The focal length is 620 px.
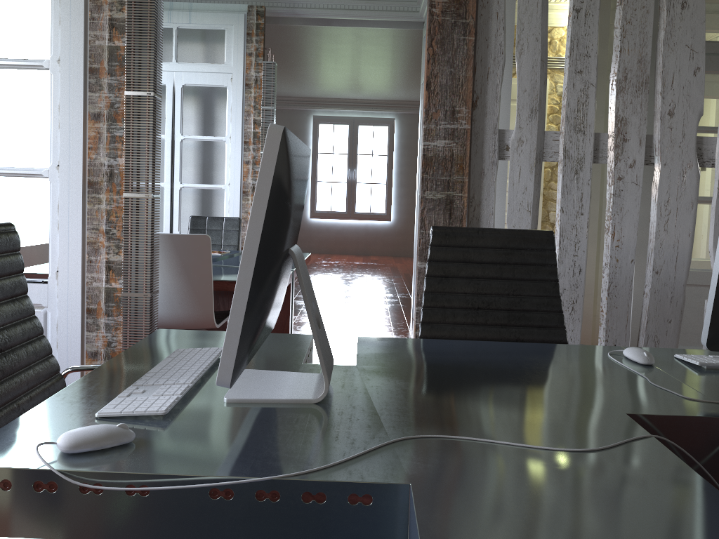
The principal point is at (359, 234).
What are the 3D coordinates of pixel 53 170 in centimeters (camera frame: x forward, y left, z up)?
(249, 123, 26)

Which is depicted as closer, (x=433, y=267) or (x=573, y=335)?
(x=433, y=267)

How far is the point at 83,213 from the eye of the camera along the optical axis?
2501 mm

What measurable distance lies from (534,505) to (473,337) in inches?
49.4

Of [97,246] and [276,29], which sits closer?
[97,246]

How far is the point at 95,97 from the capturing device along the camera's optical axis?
8.05ft

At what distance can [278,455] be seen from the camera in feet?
2.94

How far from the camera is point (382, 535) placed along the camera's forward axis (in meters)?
0.82

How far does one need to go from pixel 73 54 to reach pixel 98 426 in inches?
78.2

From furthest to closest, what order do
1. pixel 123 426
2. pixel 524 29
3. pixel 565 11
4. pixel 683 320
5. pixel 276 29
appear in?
pixel 276 29 > pixel 565 11 > pixel 683 320 > pixel 524 29 > pixel 123 426

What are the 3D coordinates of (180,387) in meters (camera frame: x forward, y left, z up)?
(1.14, 0.33, -0.28)

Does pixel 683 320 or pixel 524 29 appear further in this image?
pixel 683 320

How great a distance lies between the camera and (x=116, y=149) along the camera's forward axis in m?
2.46

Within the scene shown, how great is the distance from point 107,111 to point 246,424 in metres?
1.84

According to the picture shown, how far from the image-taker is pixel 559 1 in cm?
576

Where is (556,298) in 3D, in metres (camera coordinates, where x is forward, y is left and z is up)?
(2.06, -0.65, -0.21)

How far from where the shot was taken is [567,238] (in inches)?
95.2

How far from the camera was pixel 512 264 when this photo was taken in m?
2.08

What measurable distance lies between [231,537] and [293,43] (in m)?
7.45

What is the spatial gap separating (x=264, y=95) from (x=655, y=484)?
16.7 feet

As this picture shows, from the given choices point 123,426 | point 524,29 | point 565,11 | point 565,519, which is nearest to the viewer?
point 565,519

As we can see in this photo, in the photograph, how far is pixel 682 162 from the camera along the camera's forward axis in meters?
2.40

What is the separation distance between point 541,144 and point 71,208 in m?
1.87
